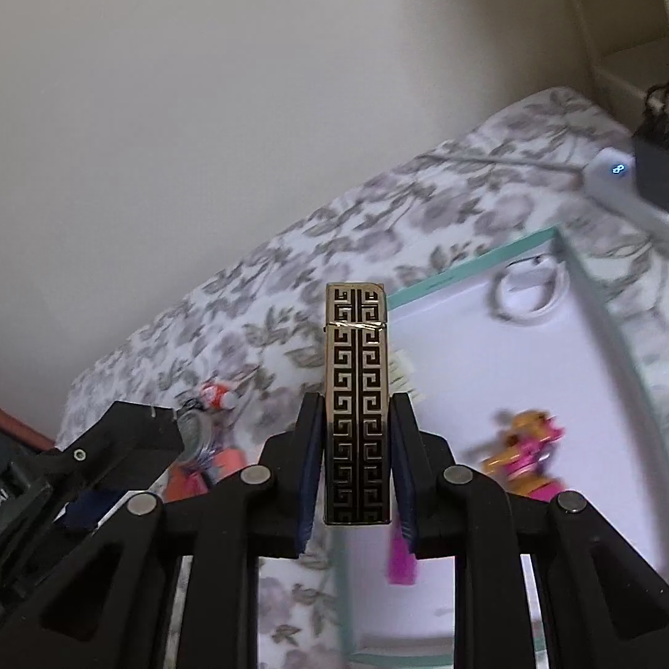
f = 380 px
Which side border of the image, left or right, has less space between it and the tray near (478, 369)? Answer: right
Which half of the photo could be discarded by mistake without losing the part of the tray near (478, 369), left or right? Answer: left
